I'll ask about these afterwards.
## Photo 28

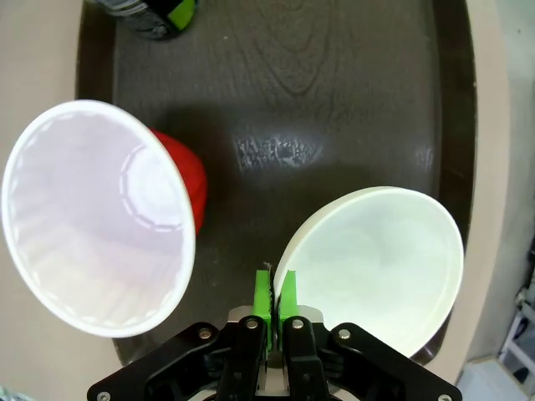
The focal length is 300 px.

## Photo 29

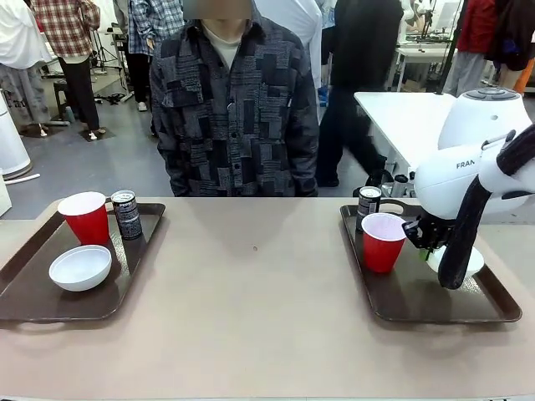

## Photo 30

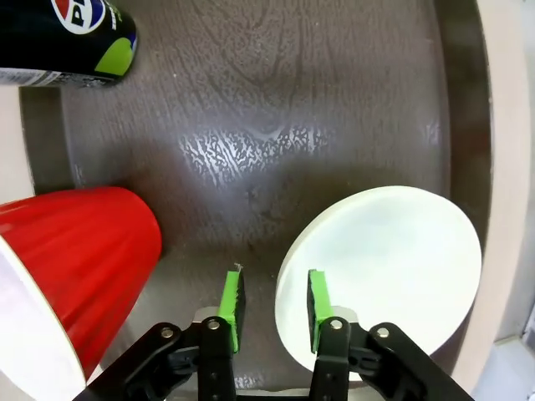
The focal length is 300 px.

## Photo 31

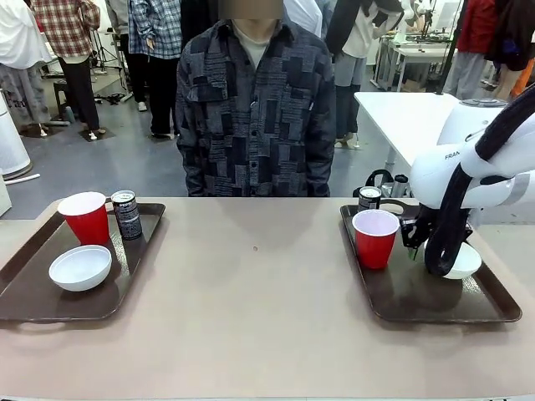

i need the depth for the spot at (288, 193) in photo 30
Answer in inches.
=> Looks like 6.9 inches.
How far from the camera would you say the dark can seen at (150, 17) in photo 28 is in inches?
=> That's 5.4 inches.
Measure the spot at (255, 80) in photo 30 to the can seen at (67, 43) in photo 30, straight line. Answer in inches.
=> Close to 3.9 inches.
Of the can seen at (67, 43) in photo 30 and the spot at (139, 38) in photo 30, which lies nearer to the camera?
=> I'd say the can seen at (67, 43) in photo 30.
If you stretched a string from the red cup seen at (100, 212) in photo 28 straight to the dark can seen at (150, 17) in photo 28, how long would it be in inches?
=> Roughly 4.7 inches.
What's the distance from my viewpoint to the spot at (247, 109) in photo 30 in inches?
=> The camera is 6.3 inches from the spot at (247, 109) in photo 30.
